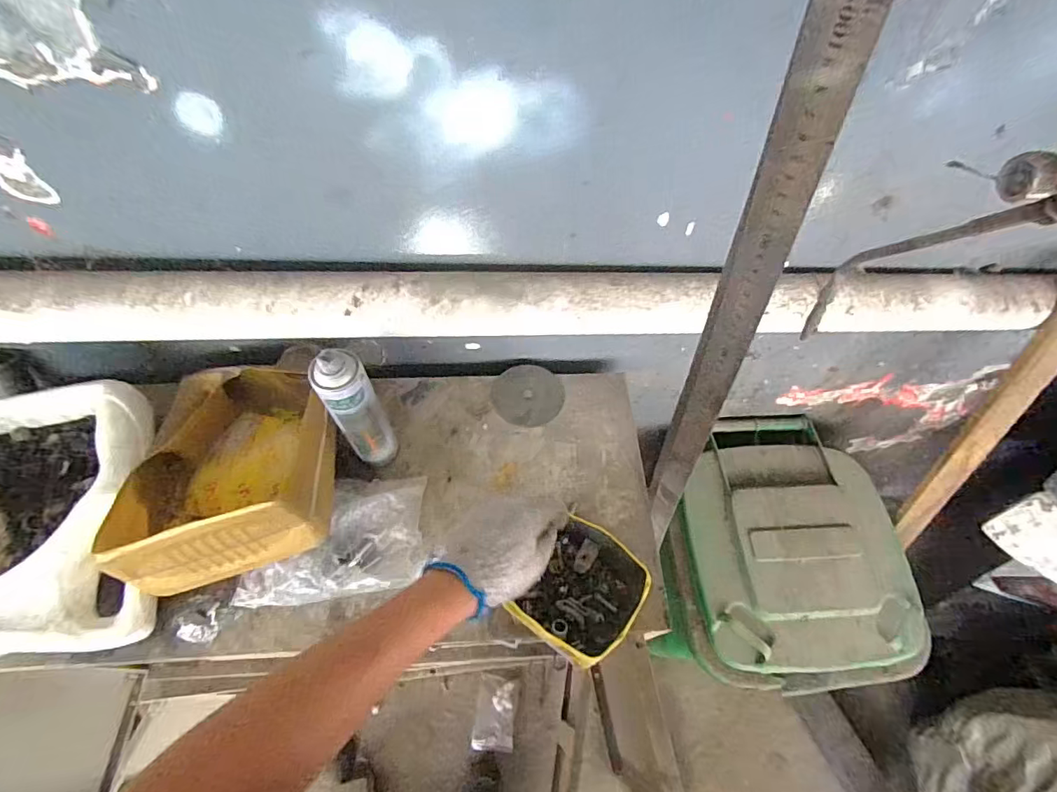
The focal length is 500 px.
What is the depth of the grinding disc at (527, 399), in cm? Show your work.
Opposite edges: (489, 396), (565, 396)
Physical span ≈ 11.0 cm
Span in the image = 565 − 489 = 76 px
Distance from the camera = focal length × physical span / span in the image = 500 × 11.0 / 76 = 72.4 cm
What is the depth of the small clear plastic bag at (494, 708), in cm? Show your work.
Opposite edges: (496, 674), (490, 752)
Physical span ≈ 18.0 cm
Span in the image = √((496 − 490)² + (752 − 674)²) = 78 px
Distance from the camera = focal length × physical span / span in the image = 500 × 18.0 / 78 = 115.4 cm
